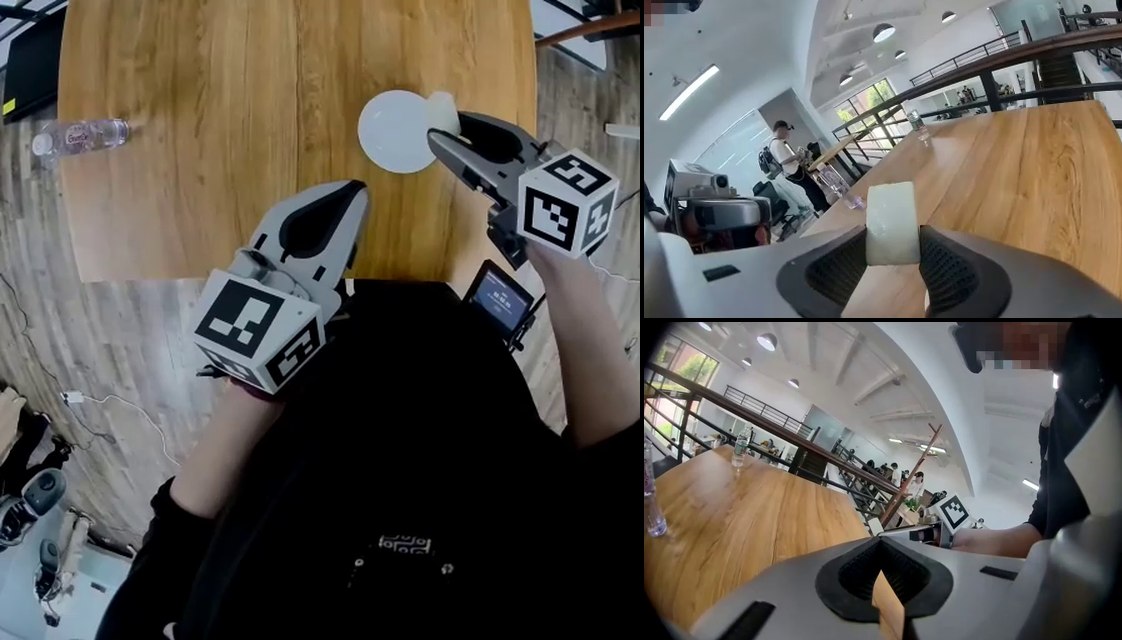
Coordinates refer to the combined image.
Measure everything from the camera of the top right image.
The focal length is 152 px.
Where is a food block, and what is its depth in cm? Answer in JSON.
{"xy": [893, 224], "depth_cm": 10.1}
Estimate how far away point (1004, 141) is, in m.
0.432
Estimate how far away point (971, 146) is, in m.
0.512
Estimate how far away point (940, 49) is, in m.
4.882
